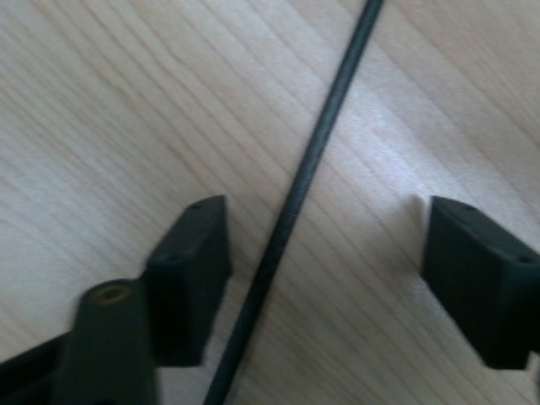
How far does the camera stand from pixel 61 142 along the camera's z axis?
4.33 inches

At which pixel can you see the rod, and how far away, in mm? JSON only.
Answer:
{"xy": [309, 169], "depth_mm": 106}

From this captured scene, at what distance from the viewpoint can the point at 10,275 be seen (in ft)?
0.369

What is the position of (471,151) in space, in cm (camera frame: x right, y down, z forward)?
(5.9, -1.5, 10.4)

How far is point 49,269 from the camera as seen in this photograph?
4.40 inches

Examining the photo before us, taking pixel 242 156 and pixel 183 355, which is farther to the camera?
pixel 242 156

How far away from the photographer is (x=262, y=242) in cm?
10.8

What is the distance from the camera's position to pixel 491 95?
103 mm

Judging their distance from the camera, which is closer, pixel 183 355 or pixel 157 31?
pixel 183 355

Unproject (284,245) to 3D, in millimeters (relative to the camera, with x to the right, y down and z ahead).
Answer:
(4, 13, 107)

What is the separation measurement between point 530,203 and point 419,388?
6.5cm

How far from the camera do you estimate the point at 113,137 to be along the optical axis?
0.109m

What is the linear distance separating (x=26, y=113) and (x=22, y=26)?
0.082ft

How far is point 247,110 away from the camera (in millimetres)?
107

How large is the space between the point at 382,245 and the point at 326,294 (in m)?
0.022

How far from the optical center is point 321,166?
0.348 feet

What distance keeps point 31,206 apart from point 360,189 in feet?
0.315
